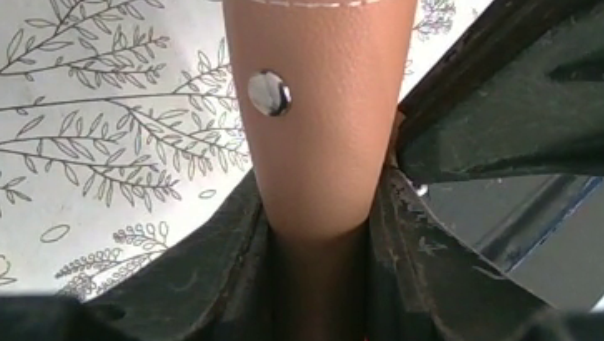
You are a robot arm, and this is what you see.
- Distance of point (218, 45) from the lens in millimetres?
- Approx. 223 mm.
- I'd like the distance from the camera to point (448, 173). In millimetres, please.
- Approx. 140 mm.
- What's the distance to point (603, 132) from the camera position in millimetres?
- Approx. 134 mm.
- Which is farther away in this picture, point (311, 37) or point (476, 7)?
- Point (476, 7).
